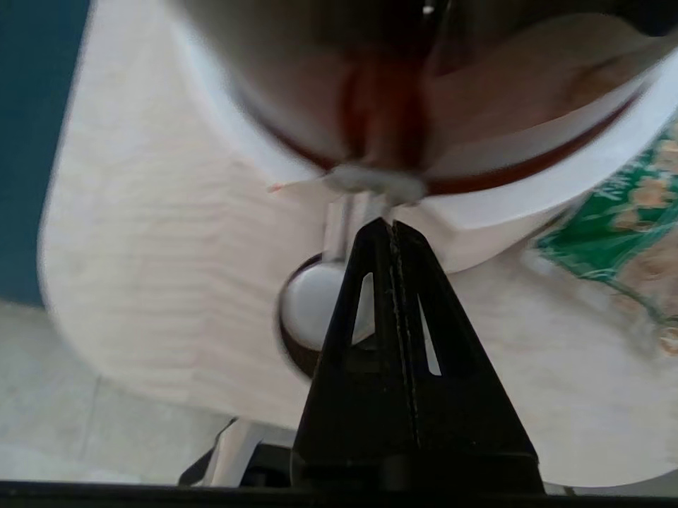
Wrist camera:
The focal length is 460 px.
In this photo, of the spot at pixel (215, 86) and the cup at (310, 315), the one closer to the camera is the cup at (310, 315).
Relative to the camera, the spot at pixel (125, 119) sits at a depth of 0.455 m.
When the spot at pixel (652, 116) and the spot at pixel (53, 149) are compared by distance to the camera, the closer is the spot at pixel (652, 116).
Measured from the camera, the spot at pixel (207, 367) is 0.405 m away.
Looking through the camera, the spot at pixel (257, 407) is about 0.392 m away.
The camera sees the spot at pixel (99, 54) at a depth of 0.472 m.
